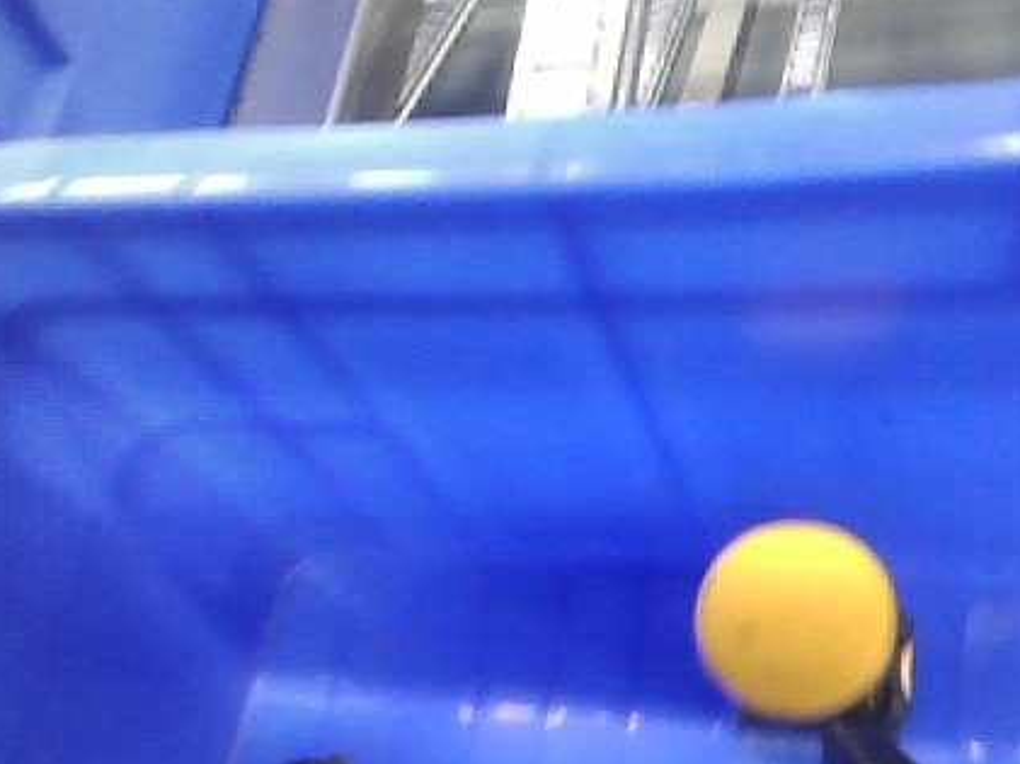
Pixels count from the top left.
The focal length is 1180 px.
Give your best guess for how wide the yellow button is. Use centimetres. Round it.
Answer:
4
